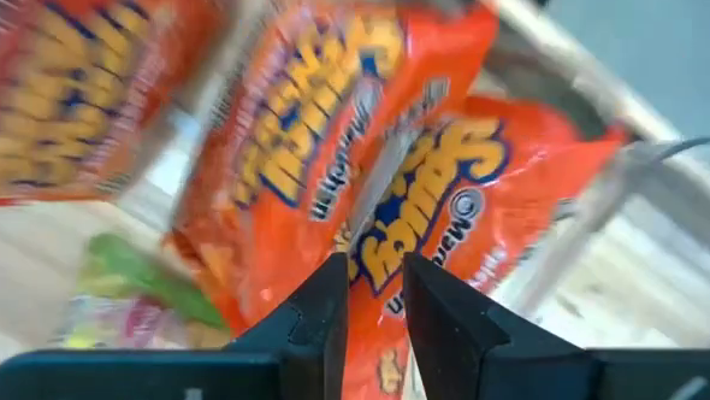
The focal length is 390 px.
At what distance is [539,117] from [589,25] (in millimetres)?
134

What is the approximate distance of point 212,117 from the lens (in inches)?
7.80

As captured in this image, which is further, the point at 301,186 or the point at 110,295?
the point at 110,295

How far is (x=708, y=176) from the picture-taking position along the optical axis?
0.742 ft

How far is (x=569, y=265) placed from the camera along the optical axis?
0.825 feet

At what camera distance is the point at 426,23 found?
0.121 metres

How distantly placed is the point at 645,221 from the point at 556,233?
0.193ft

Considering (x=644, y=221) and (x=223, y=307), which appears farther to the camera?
(x=644, y=221)

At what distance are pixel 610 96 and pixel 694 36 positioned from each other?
0.067 meters

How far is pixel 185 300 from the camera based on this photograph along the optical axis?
0.209 metres

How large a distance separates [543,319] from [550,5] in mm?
189

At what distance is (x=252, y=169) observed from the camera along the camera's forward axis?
14.7 cm

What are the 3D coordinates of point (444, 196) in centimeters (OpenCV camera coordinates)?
(2.9, -0.1, 12.9)

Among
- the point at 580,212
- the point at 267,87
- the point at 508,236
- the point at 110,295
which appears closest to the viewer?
the point at 508,236

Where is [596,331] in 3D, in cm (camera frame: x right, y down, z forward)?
(16.1, 8.8, 26.4)

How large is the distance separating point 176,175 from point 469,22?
0.165 meters

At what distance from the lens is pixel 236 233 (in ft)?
0.496

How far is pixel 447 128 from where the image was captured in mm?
136

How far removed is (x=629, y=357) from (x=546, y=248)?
9.12 inches

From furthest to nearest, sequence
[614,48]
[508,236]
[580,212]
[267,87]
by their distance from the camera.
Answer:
1. [580,212]
2. [614,48]
3. [267,87]
4. [508,236]

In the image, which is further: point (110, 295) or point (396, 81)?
point (110, 295)

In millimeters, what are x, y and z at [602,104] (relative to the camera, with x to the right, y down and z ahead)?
(135, -52, 217)

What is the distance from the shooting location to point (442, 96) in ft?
0.437
